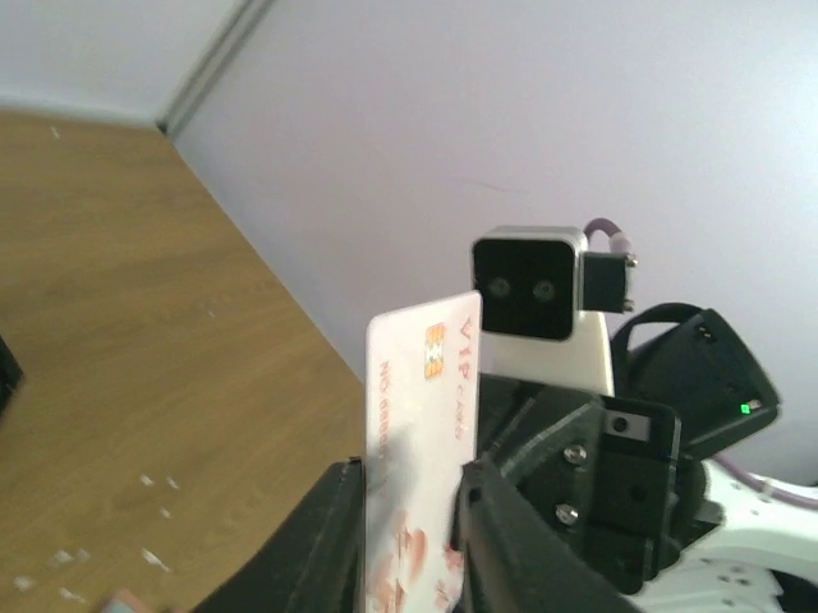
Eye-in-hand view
Camera-to-card at (424,415) range? Answer in centimetres. Roughly is fine.
10 centimeters.

Tell me the up/down offset of the card at (424,415) relative to the end effector's line of sight in the wrist image. Answer in centimetres. Roughly is fine.
1 centimeter up.

